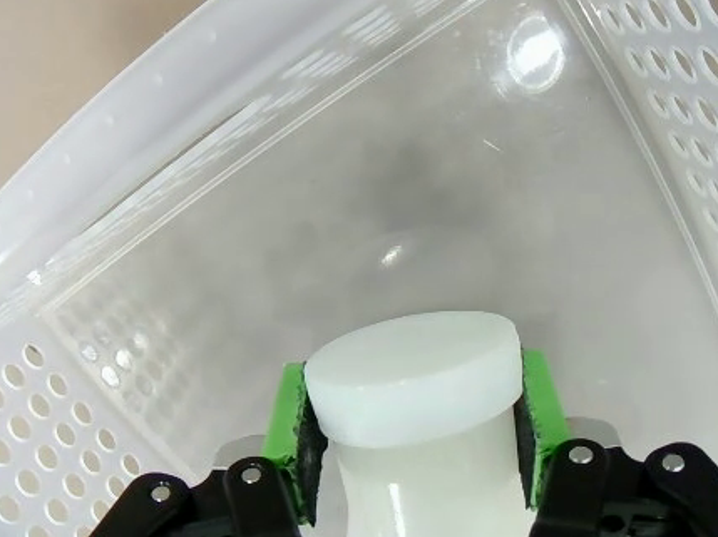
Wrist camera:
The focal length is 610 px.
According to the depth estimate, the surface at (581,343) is 0.171 m from the camera.
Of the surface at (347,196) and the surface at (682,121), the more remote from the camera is the surface at (347,196).
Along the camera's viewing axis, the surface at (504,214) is 0.157 m out.
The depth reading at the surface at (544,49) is 0.139 m.
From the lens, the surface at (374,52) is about 0.142 m away.
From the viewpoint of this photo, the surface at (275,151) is 0.154 m away.
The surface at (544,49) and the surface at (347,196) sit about 0.063 m from each other.
